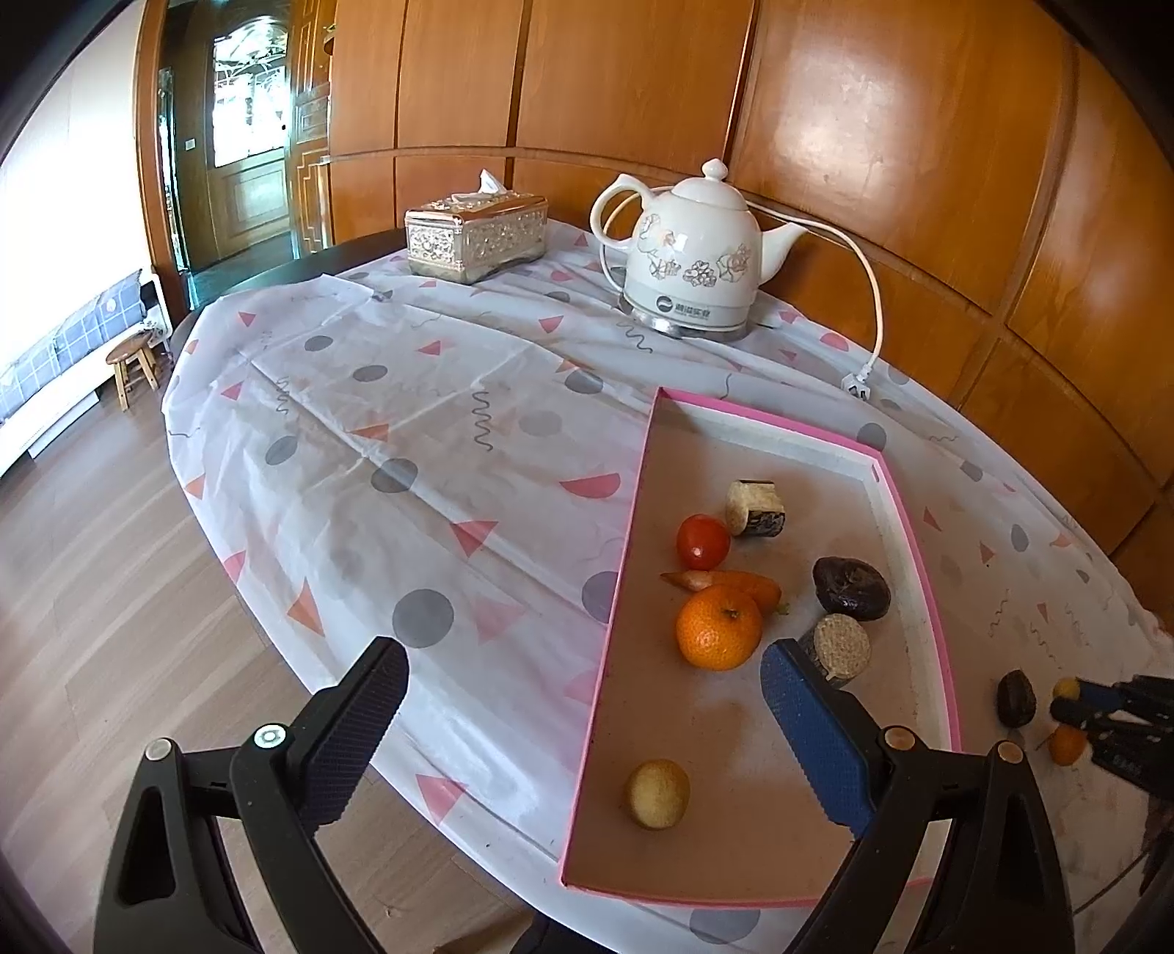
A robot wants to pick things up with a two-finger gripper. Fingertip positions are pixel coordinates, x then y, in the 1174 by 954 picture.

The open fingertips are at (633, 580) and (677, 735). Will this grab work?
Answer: No

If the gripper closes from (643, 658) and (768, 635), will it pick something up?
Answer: Yes

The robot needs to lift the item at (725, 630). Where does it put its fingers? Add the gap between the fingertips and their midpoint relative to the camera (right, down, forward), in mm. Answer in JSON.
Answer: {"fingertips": [[657, 605], [758, 680]], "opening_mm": 61, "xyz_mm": [59, 62, 201]}

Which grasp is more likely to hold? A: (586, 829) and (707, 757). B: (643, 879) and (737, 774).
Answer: A

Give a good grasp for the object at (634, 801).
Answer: [[626, 745], [675, 851]]

